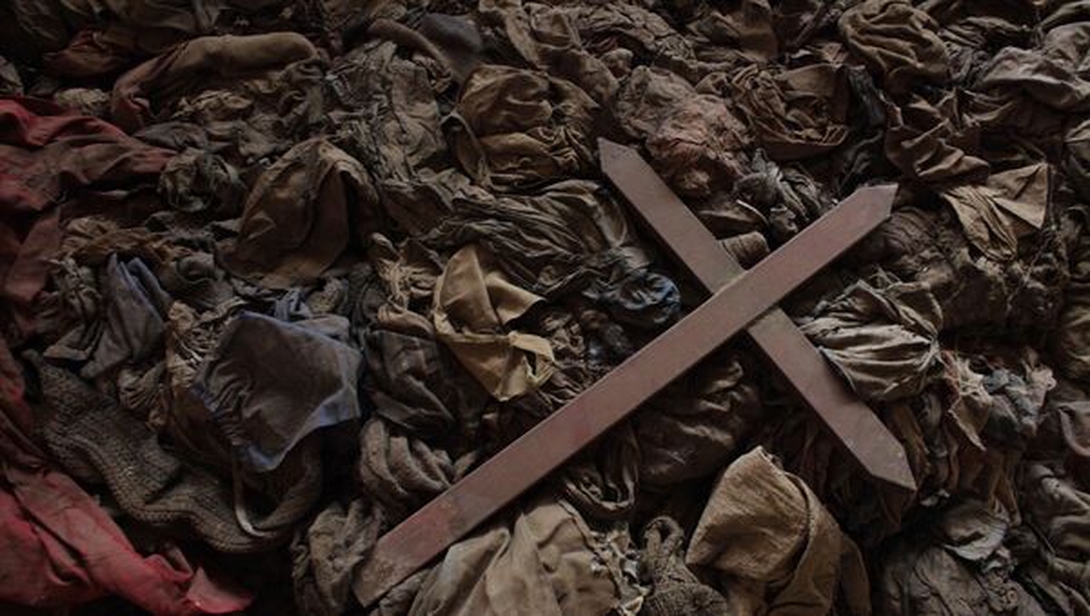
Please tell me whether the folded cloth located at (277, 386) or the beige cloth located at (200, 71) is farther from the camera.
the beige cloth
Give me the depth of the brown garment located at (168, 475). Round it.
2.0m
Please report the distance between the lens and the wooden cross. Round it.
2.0m
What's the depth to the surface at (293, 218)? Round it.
2.1m
